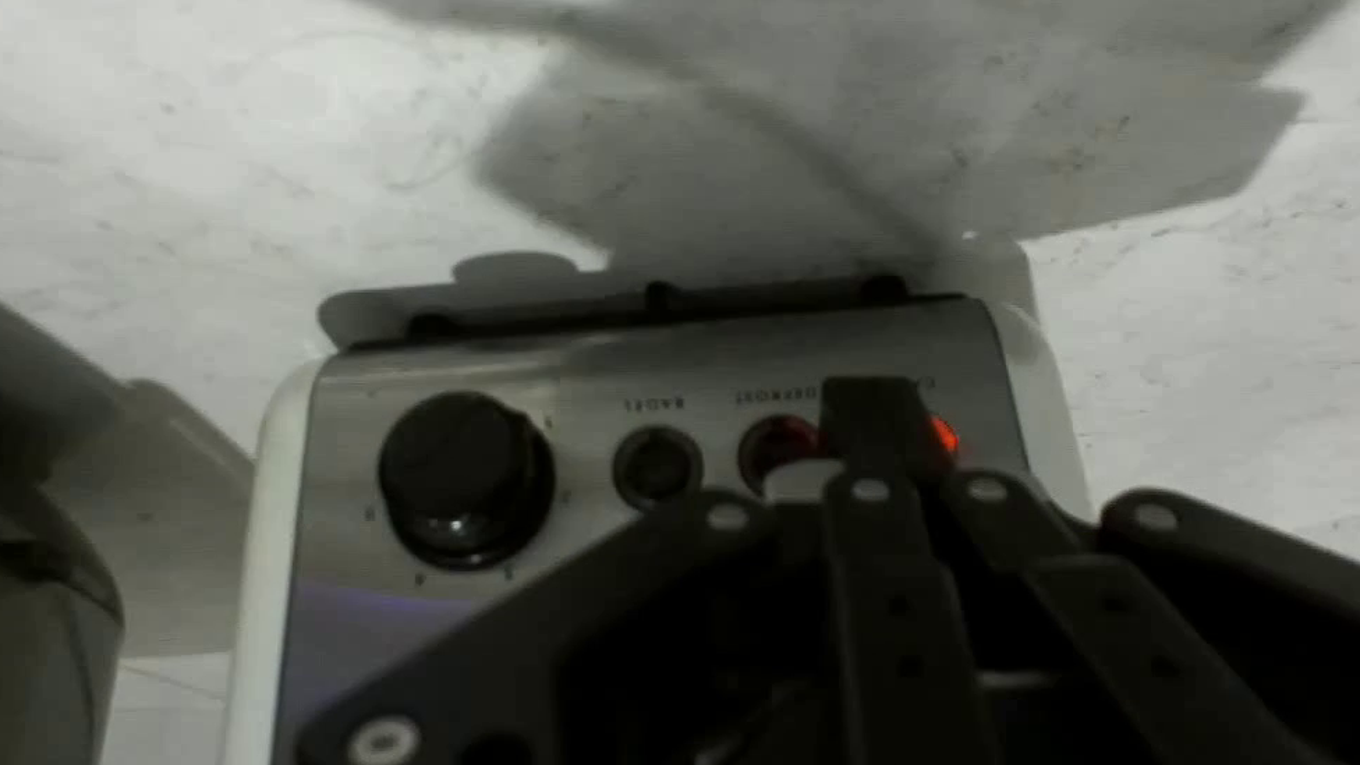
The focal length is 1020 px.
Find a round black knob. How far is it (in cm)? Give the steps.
Pixel: (461, 478)
Endpoints: (430, 397), (502, 558)
Apparent size = √((502 − 430)² + (558 − 397)²) = 176 px
Real size ≈ 3.1 cm
Distance from the camera = focal length × real size / apparent size = 1020 × 3.1 / 176 = 18.0 cm
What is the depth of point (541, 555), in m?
0.18
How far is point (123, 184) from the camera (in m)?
0.18
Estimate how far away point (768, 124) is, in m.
0.18
